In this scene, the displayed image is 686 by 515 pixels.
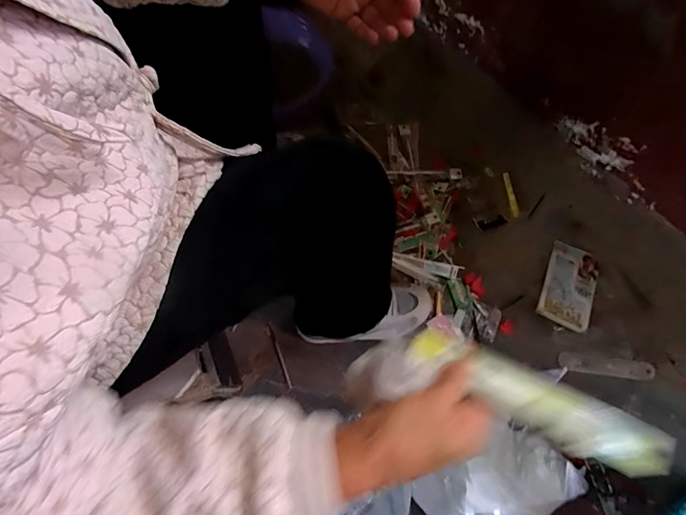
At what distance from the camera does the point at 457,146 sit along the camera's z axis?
1.029 m

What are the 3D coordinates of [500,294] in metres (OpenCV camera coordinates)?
(0.315, 0.073, 0.748)

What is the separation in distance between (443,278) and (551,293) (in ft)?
0.707

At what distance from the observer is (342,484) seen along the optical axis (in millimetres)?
247

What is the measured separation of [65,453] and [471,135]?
40.58 inches

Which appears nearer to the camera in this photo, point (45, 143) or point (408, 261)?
point (45, 143)

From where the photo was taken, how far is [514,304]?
2.408ft

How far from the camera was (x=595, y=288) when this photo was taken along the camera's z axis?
29.06 inches

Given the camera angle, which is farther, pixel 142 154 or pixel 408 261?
pixel 408 261

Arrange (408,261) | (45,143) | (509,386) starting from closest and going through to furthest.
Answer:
(45,143) → (509,386) → (408,261)

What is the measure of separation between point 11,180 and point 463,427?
1.003 feet

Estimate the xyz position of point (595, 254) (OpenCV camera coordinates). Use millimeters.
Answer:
(548, -6, 805)

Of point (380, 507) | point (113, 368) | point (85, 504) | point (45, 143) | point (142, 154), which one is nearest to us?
point (45, 143)

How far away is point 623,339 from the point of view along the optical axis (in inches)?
27.55

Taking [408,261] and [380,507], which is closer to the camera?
[380,507]

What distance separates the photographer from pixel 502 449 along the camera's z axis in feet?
2.055

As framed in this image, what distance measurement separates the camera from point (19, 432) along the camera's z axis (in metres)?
0.147

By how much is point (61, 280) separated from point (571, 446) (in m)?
0.324

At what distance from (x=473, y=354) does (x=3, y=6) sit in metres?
0.352

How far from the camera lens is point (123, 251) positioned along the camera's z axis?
0.204 meters

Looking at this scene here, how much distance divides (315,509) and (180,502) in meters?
0.084

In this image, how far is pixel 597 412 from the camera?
0.842ft

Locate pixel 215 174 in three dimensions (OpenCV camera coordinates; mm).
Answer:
(-111, -72, 336)
